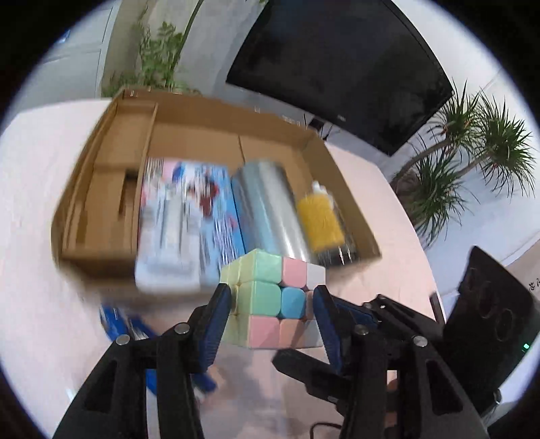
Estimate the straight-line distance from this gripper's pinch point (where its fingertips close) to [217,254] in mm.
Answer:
110

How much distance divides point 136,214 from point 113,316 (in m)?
0.115

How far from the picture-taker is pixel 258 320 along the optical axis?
10.3cm

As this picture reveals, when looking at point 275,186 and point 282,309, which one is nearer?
point 282,309

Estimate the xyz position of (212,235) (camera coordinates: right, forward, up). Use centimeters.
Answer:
(-6.7, 23.1, -0.6)

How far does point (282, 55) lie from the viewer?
55.6 centimetres

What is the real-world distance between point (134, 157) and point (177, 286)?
181mm

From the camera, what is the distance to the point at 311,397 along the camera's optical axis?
8.51 inches

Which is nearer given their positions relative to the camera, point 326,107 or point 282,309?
point 282,309

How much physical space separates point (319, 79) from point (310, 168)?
0.502 m

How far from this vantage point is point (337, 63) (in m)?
0.599

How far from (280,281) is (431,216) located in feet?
4.552

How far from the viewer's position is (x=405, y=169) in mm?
1228

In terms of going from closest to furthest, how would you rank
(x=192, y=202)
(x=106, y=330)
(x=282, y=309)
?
(x=282, y=309)
(x=106, y=330)
(x=192, y=202)

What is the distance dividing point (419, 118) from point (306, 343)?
4.320 ft

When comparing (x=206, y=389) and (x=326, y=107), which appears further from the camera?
(x=326, y=107)

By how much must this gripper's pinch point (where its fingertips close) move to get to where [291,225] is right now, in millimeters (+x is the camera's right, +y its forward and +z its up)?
(24, 120, 41)

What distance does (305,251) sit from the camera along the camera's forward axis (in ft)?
0.780

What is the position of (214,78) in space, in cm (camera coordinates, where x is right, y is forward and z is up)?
(-27.6, 78.3, 72.9)

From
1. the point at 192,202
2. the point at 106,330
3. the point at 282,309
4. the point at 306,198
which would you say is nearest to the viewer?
the point at 282,309

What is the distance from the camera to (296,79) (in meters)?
0.655

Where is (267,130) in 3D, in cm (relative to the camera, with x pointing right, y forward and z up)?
(-0.9, 43.0, 22.2)

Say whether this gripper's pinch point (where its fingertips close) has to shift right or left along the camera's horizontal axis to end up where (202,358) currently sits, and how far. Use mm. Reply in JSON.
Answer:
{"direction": "left", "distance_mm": 25}

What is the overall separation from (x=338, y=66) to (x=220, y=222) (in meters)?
0.807

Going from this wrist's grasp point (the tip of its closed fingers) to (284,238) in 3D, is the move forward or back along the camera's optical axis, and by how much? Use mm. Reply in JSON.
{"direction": "forward", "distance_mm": 111}

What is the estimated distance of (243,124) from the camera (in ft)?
1.314

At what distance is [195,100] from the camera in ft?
1.053
